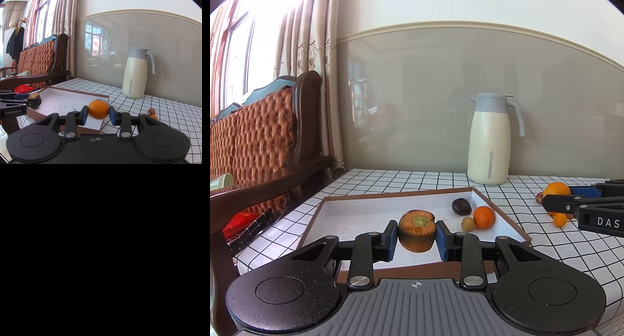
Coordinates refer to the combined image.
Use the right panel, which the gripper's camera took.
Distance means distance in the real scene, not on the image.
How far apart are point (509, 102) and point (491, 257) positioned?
542 mm

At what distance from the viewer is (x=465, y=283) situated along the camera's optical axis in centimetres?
6.0

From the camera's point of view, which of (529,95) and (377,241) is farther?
(529,95)

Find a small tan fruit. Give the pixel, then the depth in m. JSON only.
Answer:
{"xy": [468, 224], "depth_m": 0.333}

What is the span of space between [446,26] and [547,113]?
49.3 centimetres

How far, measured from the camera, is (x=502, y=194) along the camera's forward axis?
498 millimetres

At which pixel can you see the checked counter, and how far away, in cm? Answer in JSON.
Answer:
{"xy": [391, 178], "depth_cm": 62.7}

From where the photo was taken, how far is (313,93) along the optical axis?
0.597m

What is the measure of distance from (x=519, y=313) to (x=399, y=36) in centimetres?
78.8

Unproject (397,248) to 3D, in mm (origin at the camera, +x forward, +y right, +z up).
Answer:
(301, -32, -112)

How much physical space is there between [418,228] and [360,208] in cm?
28.3

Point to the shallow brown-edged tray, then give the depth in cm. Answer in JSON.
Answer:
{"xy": [365, 209], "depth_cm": 39.7}

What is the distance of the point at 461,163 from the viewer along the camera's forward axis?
2.270ft

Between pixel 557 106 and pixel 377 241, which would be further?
pixel 557 106

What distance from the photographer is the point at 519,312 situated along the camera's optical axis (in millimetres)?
41

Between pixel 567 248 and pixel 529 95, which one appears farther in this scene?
pixel 529 95

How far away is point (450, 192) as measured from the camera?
0.422 metres

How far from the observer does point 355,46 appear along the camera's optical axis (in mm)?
610

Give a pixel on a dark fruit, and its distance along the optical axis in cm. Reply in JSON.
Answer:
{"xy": [462, 206], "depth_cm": 39.0}

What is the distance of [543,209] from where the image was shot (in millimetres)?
399

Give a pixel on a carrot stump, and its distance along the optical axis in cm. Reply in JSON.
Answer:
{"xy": [416, 234], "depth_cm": 13.6}

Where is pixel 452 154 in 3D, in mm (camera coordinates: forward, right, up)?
(688, 128, 89)
